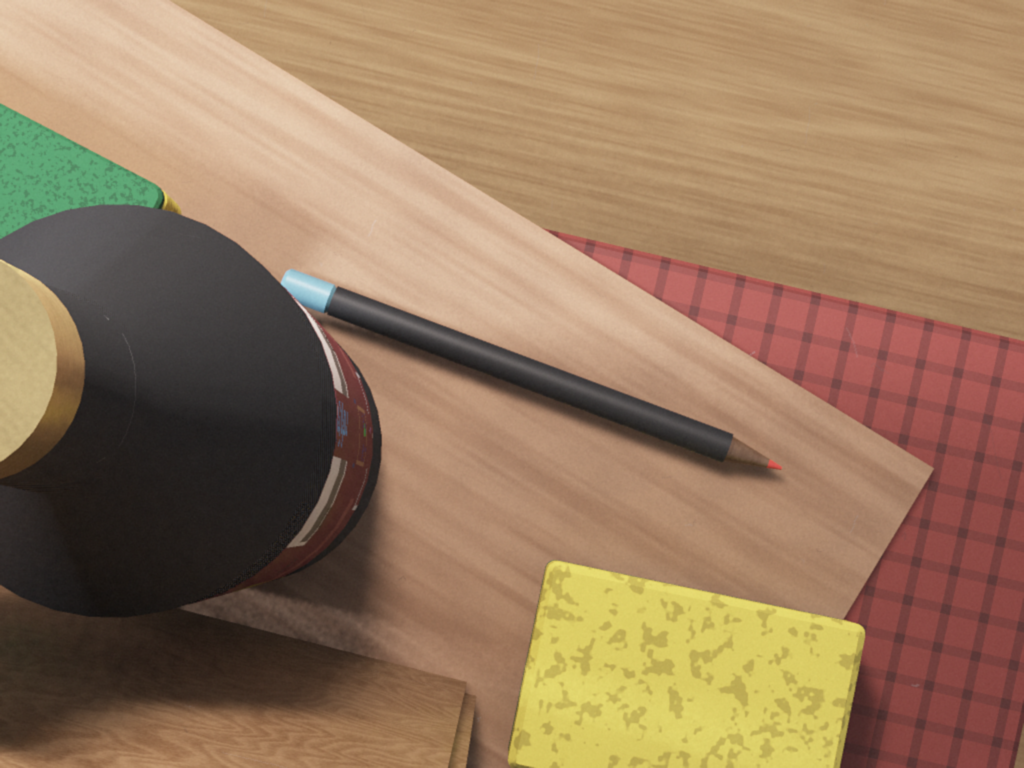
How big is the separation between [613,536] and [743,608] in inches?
1.80

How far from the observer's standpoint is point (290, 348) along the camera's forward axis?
14.30 inches

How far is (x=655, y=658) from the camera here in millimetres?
526

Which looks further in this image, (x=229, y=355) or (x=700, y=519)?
(x=700, y=519)

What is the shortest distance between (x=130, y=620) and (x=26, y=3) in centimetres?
18.6

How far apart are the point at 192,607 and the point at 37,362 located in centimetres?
30.5

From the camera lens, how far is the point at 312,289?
1.804ft

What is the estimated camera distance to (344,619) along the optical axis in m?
0.552

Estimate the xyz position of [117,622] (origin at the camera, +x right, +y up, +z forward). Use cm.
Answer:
(-9.2, -5.6, 47.3)

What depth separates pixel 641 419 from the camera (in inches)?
21.57

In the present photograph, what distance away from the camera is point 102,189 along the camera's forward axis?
525mm

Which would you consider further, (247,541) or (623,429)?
(623,429)

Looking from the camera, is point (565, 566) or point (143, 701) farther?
point (565, 566)

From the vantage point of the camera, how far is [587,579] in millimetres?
527

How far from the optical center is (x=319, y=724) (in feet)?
1.242

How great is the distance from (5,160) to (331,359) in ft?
0.499

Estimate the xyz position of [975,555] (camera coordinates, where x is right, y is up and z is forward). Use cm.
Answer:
(12.8, -4.7, 55.6)

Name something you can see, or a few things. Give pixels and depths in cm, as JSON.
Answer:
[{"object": "pen", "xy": [521, 371], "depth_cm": 54.9}]
